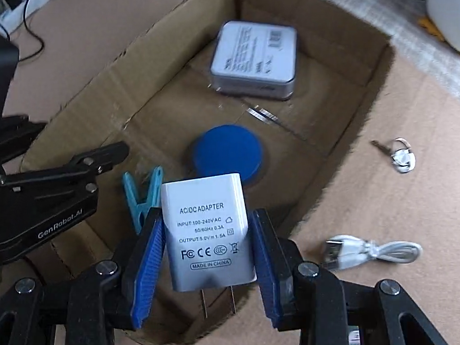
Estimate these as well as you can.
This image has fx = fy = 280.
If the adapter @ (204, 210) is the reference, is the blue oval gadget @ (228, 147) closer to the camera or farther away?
farther
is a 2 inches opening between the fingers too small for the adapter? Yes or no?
no
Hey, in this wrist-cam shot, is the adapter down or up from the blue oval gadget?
down
